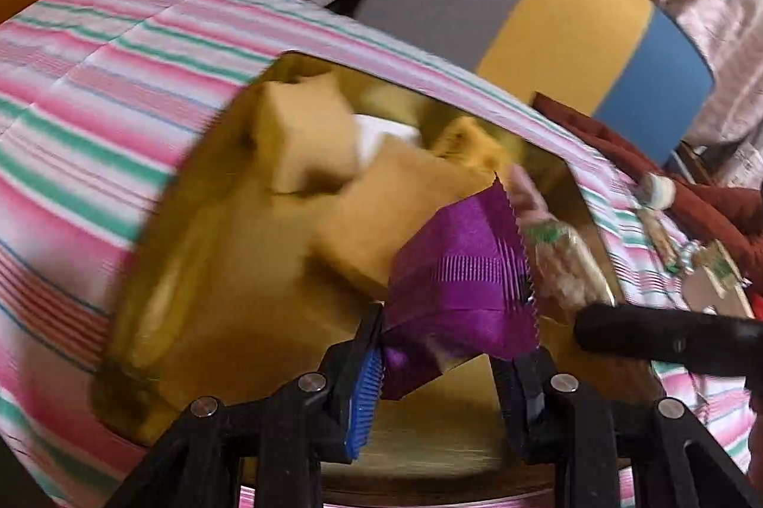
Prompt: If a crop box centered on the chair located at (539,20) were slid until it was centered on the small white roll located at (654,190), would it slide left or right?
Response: right

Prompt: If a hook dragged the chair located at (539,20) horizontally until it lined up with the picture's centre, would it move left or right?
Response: left

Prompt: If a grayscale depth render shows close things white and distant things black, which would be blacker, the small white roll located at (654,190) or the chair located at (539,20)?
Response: the chair

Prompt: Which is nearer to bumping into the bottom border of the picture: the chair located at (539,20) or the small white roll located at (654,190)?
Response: the small white roll

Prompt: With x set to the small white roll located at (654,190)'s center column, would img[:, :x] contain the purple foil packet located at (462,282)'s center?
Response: yes

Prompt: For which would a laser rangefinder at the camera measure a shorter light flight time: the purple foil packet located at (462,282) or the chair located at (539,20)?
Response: the purple foil packet

